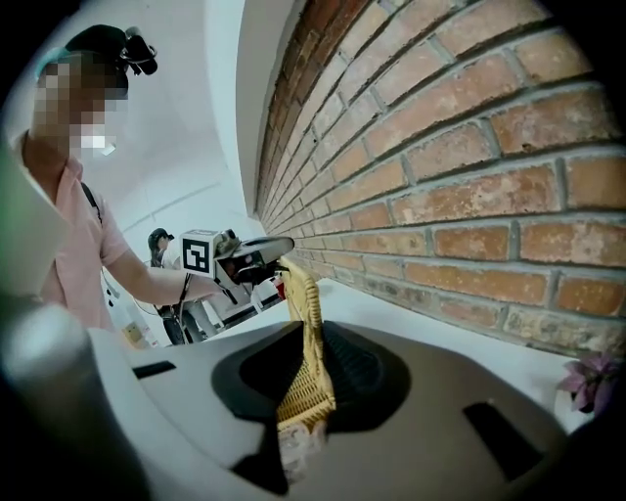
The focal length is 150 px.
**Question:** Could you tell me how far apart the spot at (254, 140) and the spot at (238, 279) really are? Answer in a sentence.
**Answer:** It comes to 0.620 meters.

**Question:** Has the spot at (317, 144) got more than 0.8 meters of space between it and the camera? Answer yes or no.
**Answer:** No.

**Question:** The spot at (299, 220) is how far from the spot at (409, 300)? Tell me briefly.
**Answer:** Around 0.518 meters, point to point.

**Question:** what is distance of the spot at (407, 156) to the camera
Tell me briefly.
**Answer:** Depth: 0.169 meters.

